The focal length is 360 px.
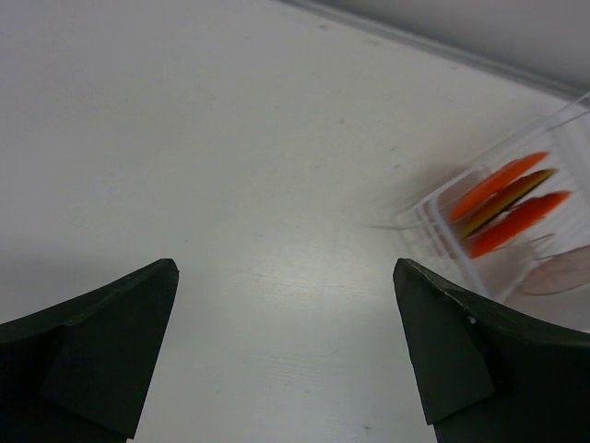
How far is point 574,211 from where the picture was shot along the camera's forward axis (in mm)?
623

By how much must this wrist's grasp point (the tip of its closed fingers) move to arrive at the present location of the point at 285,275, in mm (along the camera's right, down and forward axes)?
(-10, 48, 326)

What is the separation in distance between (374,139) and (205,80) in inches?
10.04

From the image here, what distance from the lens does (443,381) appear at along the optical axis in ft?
0.329

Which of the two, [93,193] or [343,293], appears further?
[343,293]

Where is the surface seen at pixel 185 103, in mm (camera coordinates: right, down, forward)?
(-147, -162, 473)

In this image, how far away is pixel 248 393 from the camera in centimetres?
44.4

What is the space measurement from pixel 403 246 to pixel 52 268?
1.481 ft

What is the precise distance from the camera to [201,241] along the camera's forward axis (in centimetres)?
45.4

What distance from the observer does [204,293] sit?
446 mm

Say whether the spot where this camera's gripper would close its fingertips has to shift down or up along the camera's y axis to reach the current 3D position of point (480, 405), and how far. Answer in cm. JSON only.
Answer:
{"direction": "down", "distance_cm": 2.4}

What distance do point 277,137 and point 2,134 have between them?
0.326 m

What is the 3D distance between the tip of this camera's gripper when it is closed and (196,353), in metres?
0.337

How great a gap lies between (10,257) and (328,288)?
0.377 metres

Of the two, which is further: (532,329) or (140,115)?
(140,115)

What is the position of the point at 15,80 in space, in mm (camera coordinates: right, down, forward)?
(-336, -173, 424)

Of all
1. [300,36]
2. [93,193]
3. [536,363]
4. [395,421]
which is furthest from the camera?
[300,36]

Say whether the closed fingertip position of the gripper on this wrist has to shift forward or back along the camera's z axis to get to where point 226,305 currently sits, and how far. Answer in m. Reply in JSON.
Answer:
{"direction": "forward", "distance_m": 0.301}

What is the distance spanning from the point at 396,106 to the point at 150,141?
0.363m

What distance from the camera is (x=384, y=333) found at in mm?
500

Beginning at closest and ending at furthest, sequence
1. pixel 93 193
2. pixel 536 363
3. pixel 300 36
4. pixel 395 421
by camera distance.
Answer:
pixel 536 363 → pixel 93 193 → pixel 395 421 → pixel 300 36

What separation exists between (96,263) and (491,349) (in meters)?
0.442

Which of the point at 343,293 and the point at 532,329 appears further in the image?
the point at 343,293

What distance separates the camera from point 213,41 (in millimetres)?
494

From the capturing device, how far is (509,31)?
0.581m

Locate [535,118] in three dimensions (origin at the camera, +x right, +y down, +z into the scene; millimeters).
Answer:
(419, -190, 627)

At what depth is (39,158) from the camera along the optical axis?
1.375 feet
